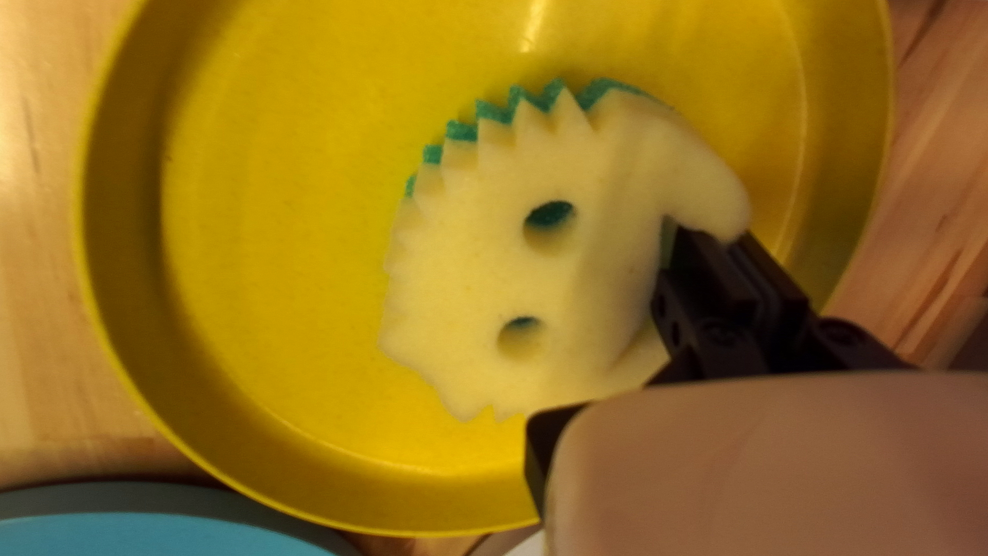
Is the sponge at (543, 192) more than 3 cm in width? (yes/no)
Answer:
yes
